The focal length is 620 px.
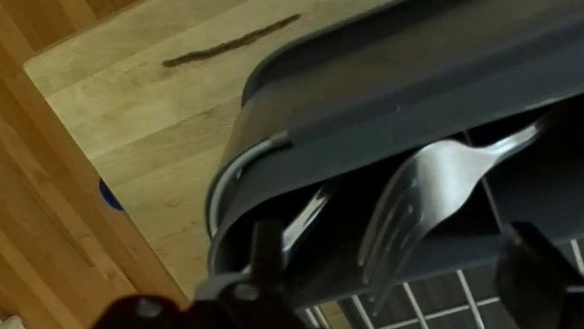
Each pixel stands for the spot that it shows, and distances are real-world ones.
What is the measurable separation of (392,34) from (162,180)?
7.36 inches

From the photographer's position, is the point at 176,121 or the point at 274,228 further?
the point at 176,121

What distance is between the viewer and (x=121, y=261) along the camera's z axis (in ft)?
5.212

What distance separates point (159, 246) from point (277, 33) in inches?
6.72

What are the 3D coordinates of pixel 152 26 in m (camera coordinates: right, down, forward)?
(-0.077, -0.076, 0.340)

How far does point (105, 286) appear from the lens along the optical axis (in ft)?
5.362

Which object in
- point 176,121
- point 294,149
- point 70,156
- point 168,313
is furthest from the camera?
point 70,156

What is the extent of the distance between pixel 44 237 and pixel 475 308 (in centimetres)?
143.4

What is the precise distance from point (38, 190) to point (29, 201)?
4.1 cm

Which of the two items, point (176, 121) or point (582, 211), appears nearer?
point (582, 211)

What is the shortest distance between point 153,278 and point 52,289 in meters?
0.297

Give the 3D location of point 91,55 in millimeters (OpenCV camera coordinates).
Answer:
(-115, -62, 352)

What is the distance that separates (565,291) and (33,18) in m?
1.356

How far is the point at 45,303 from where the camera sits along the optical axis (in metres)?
1.680

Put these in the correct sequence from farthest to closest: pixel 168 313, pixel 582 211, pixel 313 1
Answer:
pixel 313 1, pixel 582 211, pixel 168 313

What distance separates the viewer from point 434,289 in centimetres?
35.0

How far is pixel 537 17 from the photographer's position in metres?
0.209

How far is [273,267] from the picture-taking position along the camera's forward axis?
0.443ft

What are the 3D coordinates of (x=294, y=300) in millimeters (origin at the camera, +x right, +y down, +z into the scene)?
(1, 50, 225)

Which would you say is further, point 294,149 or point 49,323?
point 49,323

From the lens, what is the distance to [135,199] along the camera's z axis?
0.397 m

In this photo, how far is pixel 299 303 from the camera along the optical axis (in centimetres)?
22.3

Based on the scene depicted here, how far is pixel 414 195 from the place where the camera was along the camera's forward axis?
0.596 ft
